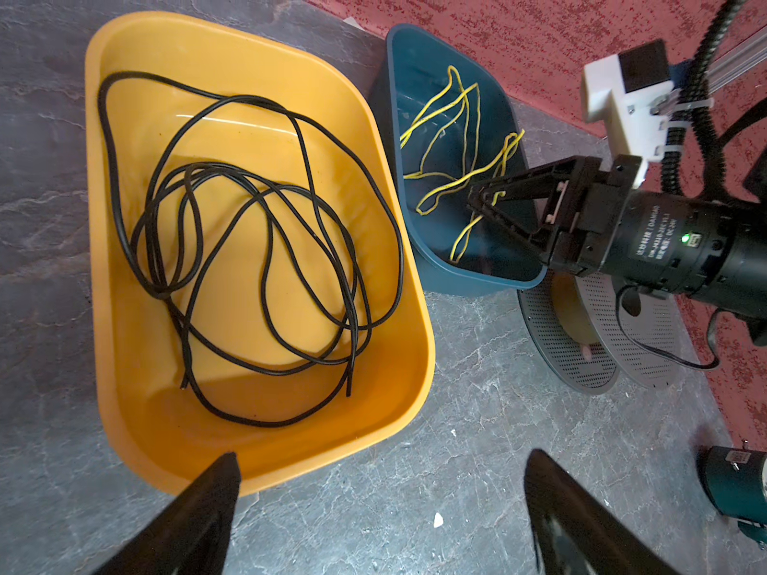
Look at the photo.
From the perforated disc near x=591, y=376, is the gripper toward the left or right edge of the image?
left
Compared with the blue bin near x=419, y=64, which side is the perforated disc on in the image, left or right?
right
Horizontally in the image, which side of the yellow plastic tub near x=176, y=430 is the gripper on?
right
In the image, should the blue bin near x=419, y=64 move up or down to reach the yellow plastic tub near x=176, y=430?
down
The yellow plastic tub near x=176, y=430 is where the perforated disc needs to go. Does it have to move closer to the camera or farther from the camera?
closer
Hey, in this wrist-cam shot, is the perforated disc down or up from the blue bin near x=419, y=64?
down
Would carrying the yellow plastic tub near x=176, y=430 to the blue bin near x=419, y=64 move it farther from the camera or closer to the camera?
farther
